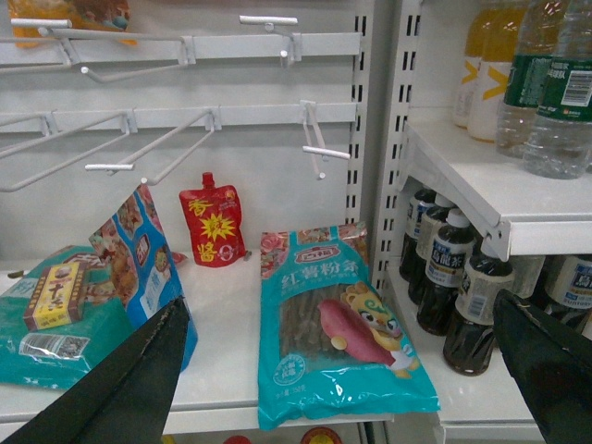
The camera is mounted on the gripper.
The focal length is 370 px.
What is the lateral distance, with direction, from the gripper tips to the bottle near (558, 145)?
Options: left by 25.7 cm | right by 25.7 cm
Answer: right by 25.7 cm
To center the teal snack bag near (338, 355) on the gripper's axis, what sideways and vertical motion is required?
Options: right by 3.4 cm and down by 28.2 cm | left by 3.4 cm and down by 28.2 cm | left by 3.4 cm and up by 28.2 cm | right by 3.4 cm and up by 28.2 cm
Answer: right by 3.4 cm and down by 28.2 cm
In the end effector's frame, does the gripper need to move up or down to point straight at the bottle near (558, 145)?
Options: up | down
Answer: down
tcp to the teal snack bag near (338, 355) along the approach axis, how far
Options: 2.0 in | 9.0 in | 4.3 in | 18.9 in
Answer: 9.0 in
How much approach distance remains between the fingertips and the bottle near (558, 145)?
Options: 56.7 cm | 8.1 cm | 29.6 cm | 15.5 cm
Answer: 29.6 cm
